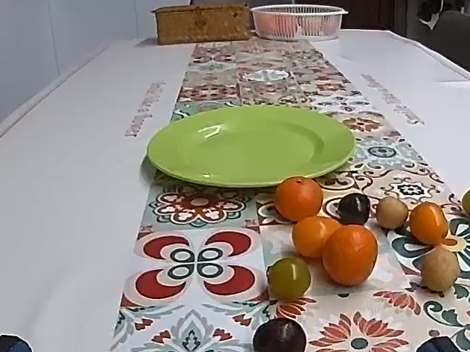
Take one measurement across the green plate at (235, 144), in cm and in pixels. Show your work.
Physical size ≈ 21.8 cm
Edges: (148, 146), (354, 146)
Size in the image = 354 - 148 = 206 px
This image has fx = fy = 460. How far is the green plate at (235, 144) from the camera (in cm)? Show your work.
Depth = focal length × physical size / size in the image = 460 × 21.8 / 206 = 48.7 cm
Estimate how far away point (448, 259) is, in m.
0.28
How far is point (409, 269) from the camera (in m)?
0.31
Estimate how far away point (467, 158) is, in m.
0.47
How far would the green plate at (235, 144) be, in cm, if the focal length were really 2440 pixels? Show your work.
Depth = focal length × physical size / size in the image = 2440 × 21.8 / 206 = 258.2 cm
